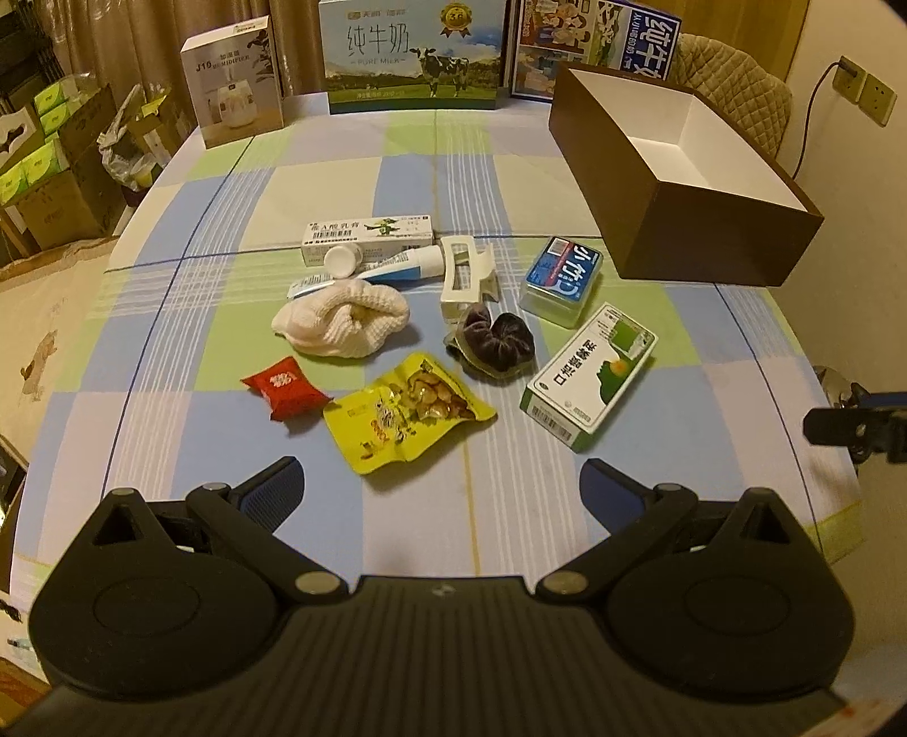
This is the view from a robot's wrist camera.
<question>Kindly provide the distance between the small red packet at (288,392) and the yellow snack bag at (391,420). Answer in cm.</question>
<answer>A straight line from the small red packet at (288,392) to the yellow snack bag at (391,420) would be 8 cm long.</answer>
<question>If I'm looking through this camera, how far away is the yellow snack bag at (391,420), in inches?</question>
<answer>The yellow snack bag at (391,420) is at a depth of 11 in.</answer>
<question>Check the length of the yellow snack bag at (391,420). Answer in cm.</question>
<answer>The span of the yellow snack bag at (391,420) along its longest direction is 10 cm.</answer>
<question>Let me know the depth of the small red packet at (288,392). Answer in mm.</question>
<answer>The camera sees the small red packet at (288,392) at a depth of 278 mm.</answer>
